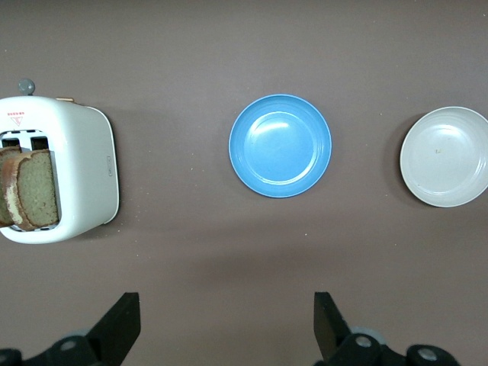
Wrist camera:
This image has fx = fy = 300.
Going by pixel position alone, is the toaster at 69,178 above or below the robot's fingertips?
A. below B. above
B
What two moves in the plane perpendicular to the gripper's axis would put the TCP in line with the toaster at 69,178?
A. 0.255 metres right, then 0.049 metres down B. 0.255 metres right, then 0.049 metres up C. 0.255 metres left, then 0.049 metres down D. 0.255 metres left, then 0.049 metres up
D
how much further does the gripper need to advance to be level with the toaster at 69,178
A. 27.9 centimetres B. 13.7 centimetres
A
